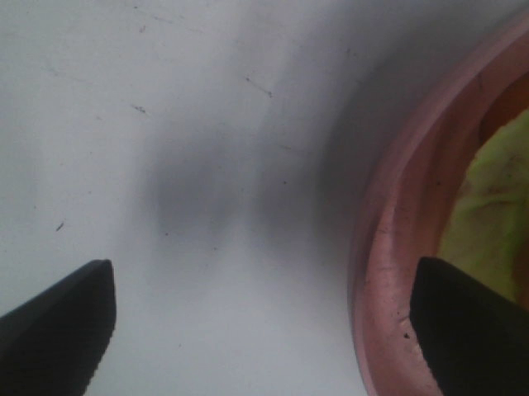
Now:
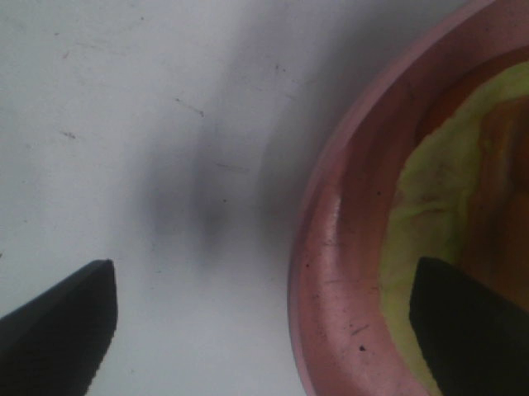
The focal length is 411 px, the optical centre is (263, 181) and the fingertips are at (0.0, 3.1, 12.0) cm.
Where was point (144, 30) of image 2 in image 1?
[222, 8]
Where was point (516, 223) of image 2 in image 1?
out of view
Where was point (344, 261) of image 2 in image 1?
[397, 249]
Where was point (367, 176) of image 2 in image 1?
[431, 164]
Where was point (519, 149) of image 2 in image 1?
out of view
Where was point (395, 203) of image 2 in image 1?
[461, 193]
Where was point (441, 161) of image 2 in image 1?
[513, 153]
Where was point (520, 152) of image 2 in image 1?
out of view
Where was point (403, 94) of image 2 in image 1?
[474, 85]
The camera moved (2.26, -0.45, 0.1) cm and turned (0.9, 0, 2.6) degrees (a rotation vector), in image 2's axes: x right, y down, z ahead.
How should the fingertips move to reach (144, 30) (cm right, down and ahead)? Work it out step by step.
Same point in image 1: (222, 8)
Lens distortion: small
With the camera's turn undone = (222, 8) rotated by (-0.9, 0, -2.6) degrees = (215, 18)
Parallax in x = 215 − 144 = 71 px
Pixels from centre = 215 − 263 = -48 px
Depth = (focal length × move right − pixels from centre × move ahead) ÷ parallax = (411 × 2.26 − (-48) × 0.1) ÷ 71 = (928.86 − (-4.8)) ÷ 71 = 933.66 ÷ 71 = 13.2 cm
Right of the camera = (x − centre x) × depth ÷ focal length = (144 − 263) × 13.2 ÷ 411 = -3.8 cm
Down from the camera = (y − centre y) × depth ÷ focal length = (30 − 181) × 13.2 ÷ 411 = -4.8 cm
From the fingertips = (right, down, depth) − fingertips = (-3.8, -4.8, 13.2) − (0.0, 3.1, 12.0) = (-3.8, -7.9, 1.2) cm
Between the fingers? no
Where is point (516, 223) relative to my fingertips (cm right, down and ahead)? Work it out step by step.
Same point in image 1: out of view, so can't triangulate
Depth by eye ≈ 11.7 cm
Right of the camera = (x − centre x) × depth ÷ focal length = (516 − 263) × 11.7 ÷ 411 = 7.2 cm
Down from the camera = (y − centre y) × depth ÷ focal length = (223 − 181) × 11.7 ÷ 411 = 1.2 cm
From the fingertips = (right, down, depth) − fingertips = (7.2, 1.2, 11.7) − (0.0, 3.1, 12.0) = (7.2, -1.9, -0.3) cm
Between the fingers? no
